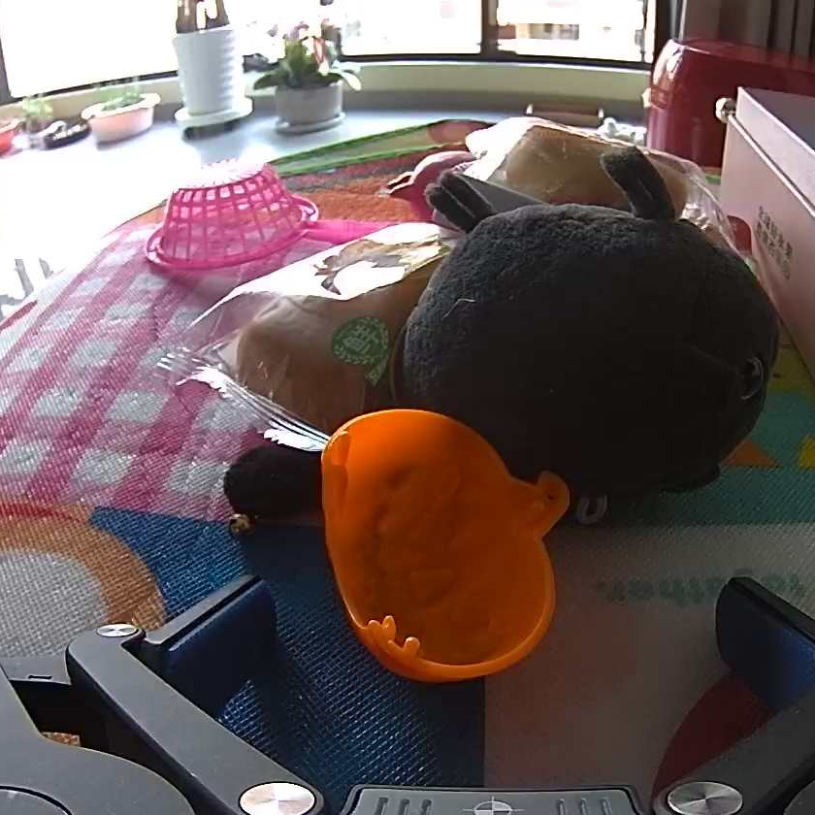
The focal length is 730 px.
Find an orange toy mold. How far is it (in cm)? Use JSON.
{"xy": [435, 551], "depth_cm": 14.8}
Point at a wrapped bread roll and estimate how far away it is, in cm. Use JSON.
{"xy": [314, 338], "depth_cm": 18.6}
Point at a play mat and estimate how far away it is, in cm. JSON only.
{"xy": [51, 377], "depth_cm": 22.2}
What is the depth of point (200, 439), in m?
0.201
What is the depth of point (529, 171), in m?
0.251
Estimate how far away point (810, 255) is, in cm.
22.9
